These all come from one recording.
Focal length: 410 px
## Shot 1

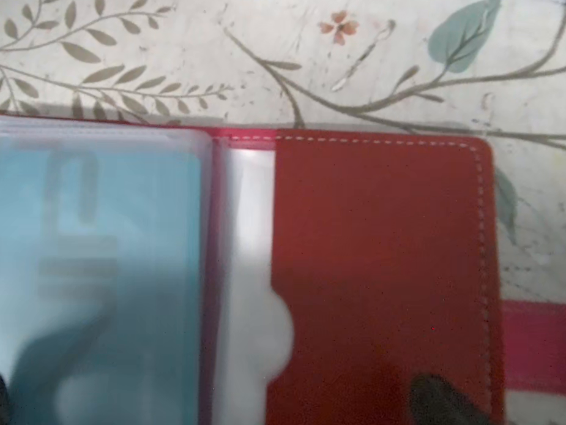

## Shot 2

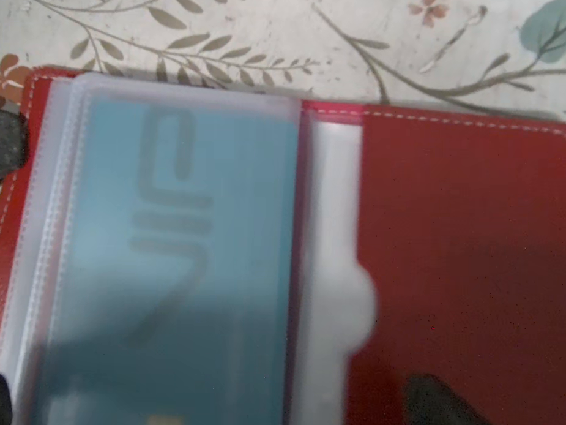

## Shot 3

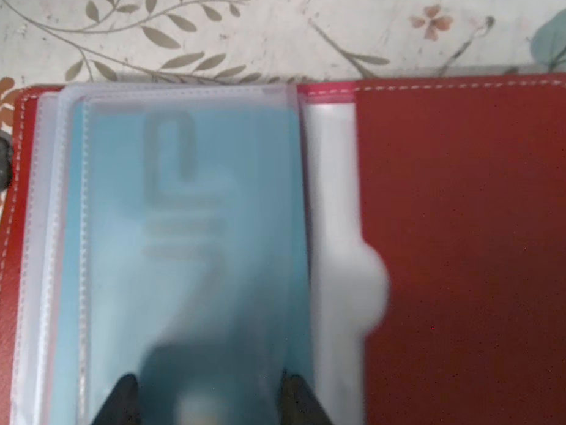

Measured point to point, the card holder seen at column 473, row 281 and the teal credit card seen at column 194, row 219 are 0.069 meters apart.
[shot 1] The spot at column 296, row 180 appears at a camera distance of 0.115 meters.
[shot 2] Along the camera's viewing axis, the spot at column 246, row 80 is 0.122 meters out.
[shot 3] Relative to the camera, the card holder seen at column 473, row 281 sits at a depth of 0.110 meters.
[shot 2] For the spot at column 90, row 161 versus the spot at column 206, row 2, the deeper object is the spot at column 206, row 2.
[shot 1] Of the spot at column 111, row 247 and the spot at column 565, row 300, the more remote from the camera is the spot at column 565, row 300.
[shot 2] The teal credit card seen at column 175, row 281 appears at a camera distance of 0.100 meters.
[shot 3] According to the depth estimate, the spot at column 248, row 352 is 0.094 meters from the camera.
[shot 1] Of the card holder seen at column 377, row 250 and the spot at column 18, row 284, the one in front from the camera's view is the spot at column 18, row 284.
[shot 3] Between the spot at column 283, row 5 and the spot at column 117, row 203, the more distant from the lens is the spot at column 283, row 5.
